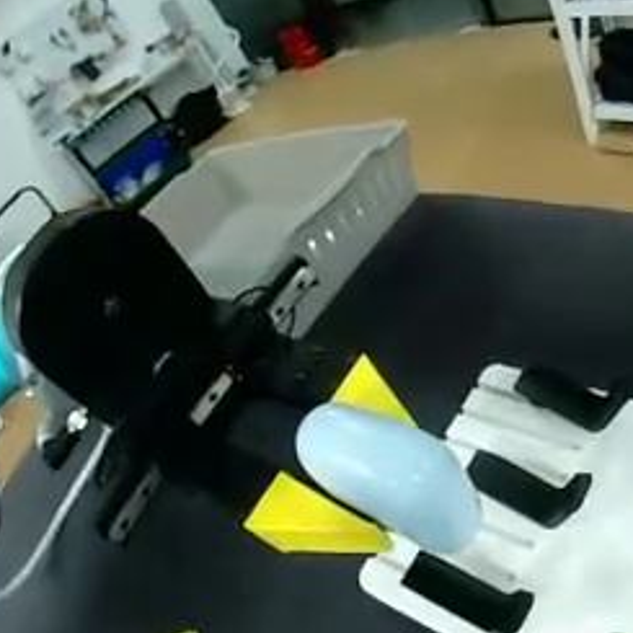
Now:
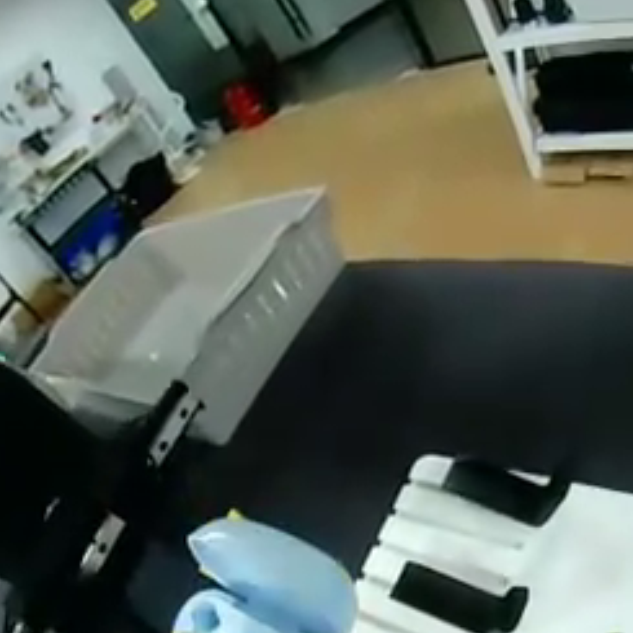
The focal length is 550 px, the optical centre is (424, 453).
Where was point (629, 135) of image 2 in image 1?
out of view
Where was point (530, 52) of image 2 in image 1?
[596, 21]
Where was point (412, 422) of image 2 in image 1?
[481, 335]
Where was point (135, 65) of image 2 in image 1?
out of view
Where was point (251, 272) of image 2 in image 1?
[334, 190]
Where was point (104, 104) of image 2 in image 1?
[159, 35]
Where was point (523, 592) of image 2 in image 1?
[585, 479]
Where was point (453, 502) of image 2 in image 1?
[518, 406]
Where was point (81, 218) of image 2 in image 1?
[128, 144]
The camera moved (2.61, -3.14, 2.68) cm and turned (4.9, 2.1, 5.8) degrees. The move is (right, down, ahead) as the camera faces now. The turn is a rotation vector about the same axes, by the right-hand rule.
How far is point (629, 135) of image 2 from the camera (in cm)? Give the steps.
Match in image 1: out of view, so can't triangulate
Depth by eye ≈ 157.6 cm
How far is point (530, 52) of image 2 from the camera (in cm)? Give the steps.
Match in image 1: (596, 21)
Lens distortion: too large to triangulate
Depth by eye ≈ 167.6 cm
